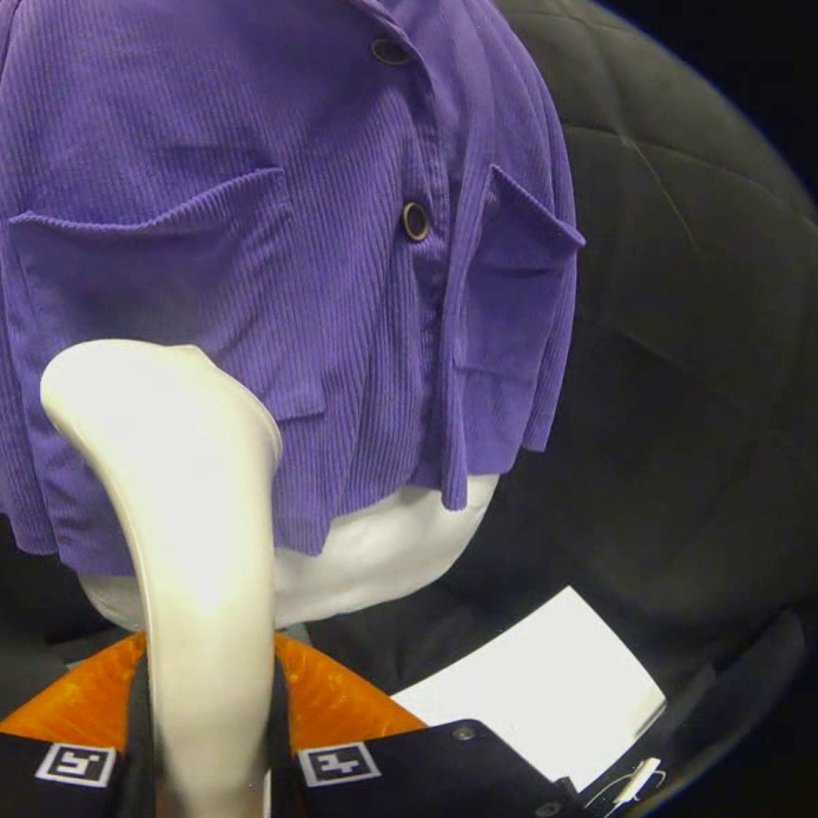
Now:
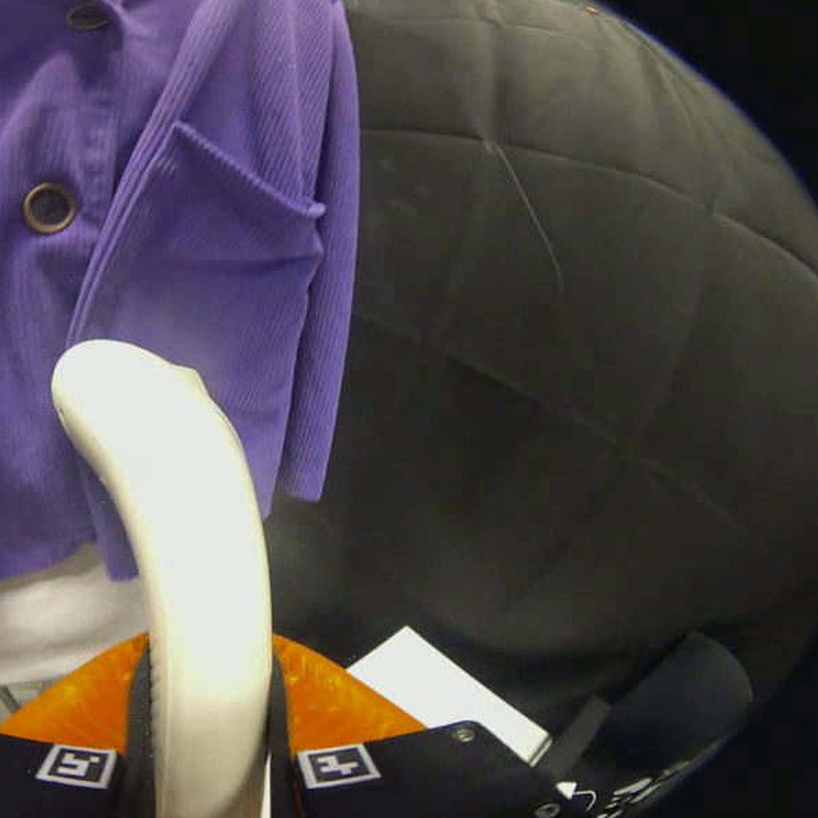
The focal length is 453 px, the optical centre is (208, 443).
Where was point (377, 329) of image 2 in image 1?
hidden
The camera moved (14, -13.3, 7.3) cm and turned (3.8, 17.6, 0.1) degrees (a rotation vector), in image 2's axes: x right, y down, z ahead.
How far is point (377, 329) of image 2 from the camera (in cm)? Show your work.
Match in image 1: hidden, so can't triangulate
Depth by eye ≈ 56.0 cm
